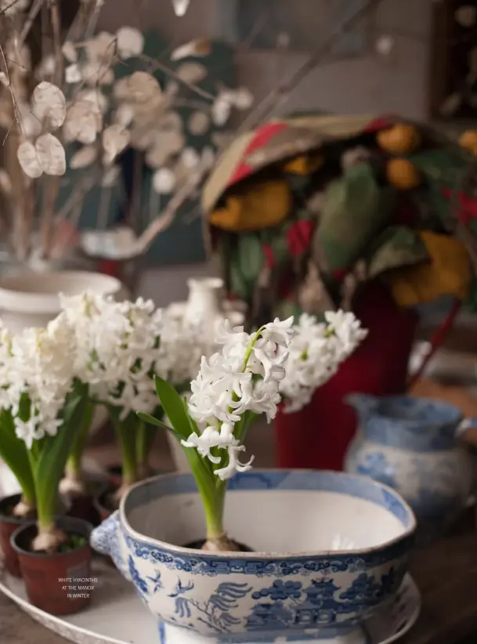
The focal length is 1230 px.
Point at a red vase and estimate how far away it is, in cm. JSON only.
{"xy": [355, 374], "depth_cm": 144.0}
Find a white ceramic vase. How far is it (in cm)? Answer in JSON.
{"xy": [208, 316], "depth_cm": 150.5}
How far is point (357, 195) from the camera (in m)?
1.361
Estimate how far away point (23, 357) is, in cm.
112.5
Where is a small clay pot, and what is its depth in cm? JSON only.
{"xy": [56, 569], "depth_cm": 114.6}
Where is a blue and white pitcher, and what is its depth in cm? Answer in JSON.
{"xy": [413, 455], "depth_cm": 130.9}
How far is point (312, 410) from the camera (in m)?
1.462
